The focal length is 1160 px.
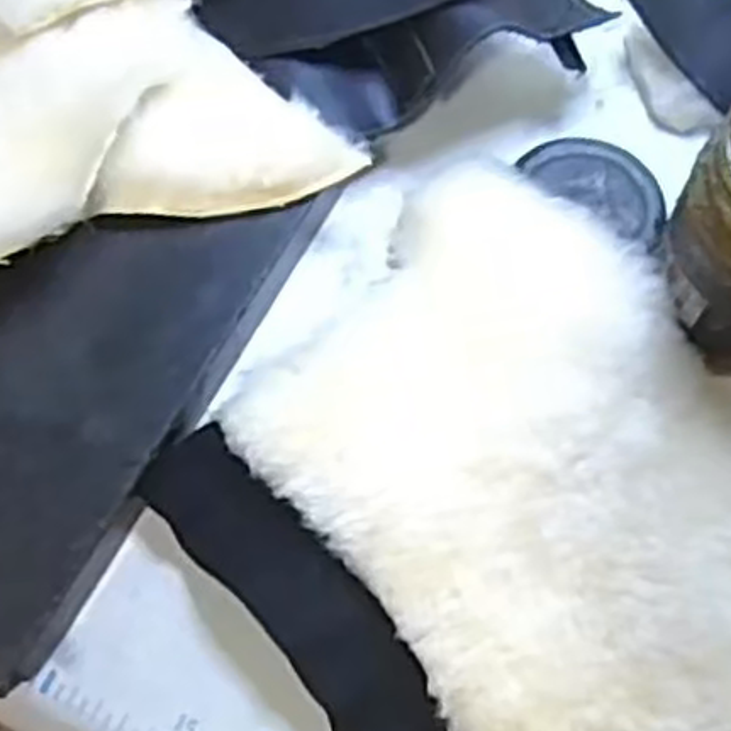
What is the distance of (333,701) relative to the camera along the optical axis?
37.6 centimetres

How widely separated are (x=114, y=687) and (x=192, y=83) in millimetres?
220

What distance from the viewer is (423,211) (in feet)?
1.47

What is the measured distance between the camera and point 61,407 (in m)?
0.40

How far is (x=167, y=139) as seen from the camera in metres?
0.42

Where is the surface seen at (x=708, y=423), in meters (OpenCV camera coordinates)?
(0.120, 0.020, 0.411)

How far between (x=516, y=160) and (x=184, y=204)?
135 millimetres

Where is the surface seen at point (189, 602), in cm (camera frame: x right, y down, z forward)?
(-6.1, 8.2, 39.7)

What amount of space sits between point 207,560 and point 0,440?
8.3 centimetres

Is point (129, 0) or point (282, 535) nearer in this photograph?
point (282, 535)

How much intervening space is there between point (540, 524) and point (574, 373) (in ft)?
0.18

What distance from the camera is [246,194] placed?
0.43 metres

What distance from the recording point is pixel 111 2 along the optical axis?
0.43m

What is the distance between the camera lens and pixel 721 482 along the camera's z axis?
0.40 meters

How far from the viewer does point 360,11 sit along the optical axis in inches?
17.39

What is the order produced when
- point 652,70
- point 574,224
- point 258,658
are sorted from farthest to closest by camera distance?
point 652,70 → point 574,224 → point 258,658

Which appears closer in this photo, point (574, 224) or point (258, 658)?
point (258, 658)

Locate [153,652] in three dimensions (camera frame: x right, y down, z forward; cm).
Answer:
(-7.3, 9.8, 39.3)

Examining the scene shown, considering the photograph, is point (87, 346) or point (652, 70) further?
point (652, 70)

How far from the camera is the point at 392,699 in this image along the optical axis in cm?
37.4

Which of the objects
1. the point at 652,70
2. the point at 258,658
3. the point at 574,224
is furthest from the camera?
the point at 652,70

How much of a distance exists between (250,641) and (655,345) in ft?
0.57

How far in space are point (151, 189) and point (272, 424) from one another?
0.328ft
